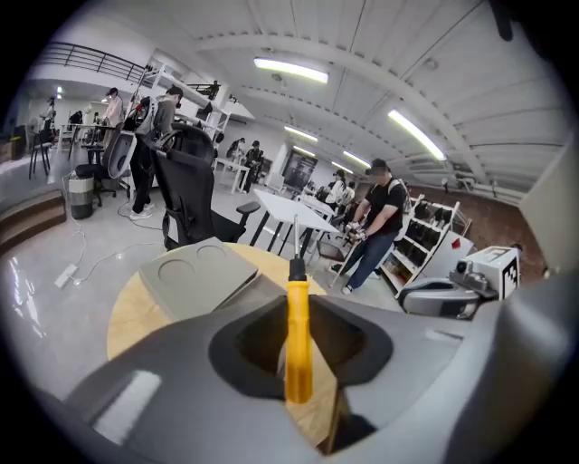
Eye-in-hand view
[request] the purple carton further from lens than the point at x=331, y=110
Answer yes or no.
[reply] not visible
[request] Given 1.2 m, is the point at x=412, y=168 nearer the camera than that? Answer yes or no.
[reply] no
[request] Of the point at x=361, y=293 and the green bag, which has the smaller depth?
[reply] not found
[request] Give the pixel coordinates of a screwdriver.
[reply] x=296, y=337
